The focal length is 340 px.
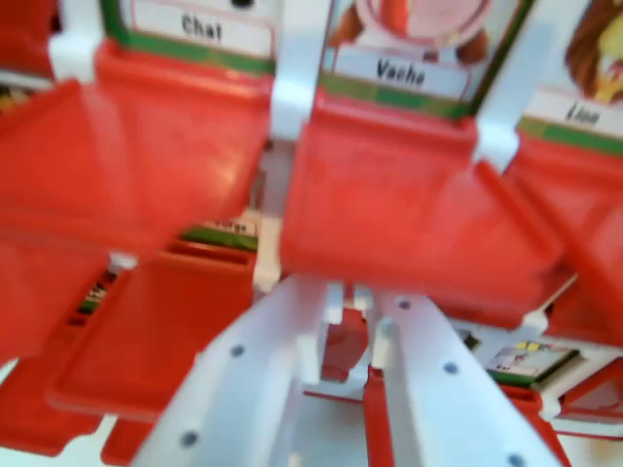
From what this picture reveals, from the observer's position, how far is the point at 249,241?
0.08 m

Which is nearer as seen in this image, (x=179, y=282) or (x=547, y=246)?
(x=547, y=246)

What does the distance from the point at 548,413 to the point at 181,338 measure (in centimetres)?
11.5

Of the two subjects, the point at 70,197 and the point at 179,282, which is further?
the point at 179,282

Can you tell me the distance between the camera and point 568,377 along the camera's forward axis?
0.10 m

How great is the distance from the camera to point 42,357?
0.300 ft

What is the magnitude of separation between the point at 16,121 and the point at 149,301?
3.8 cm

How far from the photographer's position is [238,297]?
0.233 feet

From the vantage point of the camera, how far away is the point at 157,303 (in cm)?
6.6

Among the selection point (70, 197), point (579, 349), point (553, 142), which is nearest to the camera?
point (70, 197)

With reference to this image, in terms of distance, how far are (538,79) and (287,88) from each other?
0.04 m

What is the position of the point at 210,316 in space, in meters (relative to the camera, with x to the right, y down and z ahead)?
(-0.020, 0.018, 0.066)

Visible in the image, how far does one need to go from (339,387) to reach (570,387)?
0.234ft

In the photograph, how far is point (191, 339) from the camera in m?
0.06

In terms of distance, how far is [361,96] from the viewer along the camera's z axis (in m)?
0.06

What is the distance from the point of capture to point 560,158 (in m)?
0.05

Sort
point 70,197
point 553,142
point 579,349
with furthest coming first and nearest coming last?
point 579,349 > point 553,142 > point 70,197

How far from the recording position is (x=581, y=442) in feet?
0.42

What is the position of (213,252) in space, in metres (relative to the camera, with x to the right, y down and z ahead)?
(-0.023, 0.007, 0.078)

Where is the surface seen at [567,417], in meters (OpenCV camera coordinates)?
(0.082, 0.064, 0.109)

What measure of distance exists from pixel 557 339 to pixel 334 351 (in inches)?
2.17

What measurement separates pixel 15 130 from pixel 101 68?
0.01 metres

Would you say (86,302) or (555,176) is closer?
(555,176)
